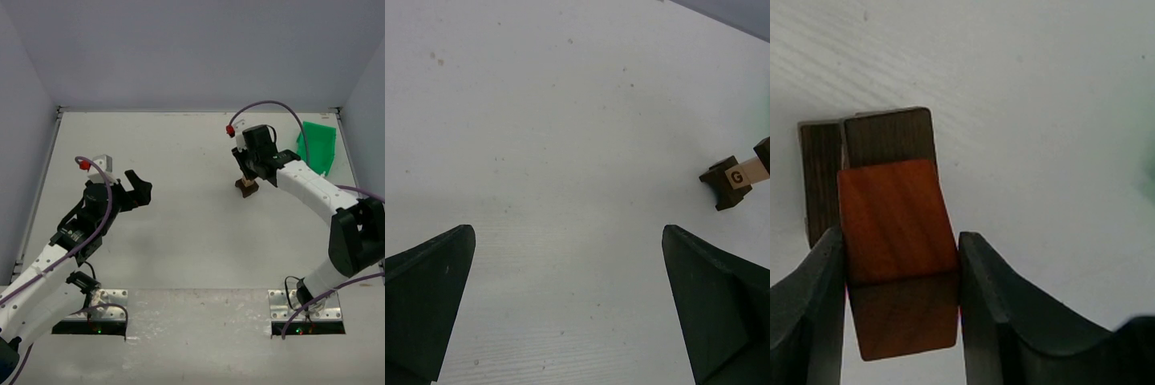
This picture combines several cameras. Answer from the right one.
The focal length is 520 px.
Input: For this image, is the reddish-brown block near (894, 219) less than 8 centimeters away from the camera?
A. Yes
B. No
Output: B
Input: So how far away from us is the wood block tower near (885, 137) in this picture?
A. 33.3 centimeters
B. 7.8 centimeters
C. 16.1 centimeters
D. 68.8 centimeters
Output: C
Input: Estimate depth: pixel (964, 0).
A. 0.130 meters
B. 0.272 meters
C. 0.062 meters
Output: B
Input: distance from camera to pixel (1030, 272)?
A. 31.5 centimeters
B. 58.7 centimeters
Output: A
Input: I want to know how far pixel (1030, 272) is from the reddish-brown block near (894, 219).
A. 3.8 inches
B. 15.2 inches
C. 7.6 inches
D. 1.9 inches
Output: C
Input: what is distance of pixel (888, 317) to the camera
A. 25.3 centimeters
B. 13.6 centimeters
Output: B
